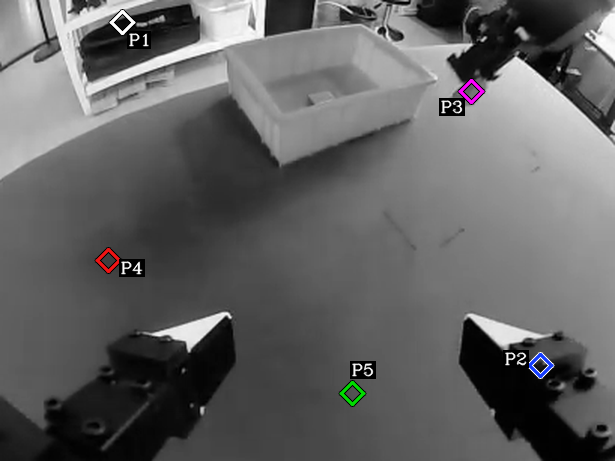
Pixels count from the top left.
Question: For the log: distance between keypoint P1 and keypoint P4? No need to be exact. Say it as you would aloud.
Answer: sixty-nine inches

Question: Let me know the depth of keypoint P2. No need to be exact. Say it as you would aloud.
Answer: two inches

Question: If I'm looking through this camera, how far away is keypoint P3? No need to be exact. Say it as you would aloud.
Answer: ten inches

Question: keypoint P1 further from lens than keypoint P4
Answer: yep

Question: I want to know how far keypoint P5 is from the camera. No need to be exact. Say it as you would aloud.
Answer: nine inches

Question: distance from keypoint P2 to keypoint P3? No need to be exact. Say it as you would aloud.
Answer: eleven inches

